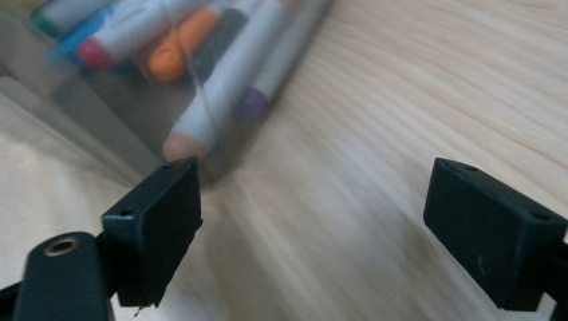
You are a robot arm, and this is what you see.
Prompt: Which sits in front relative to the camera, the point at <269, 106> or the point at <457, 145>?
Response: The point at <457, 145>

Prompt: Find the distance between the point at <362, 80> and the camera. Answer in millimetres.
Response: About 150 mm

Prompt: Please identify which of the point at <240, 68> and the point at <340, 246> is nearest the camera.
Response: The point at <340, 246>

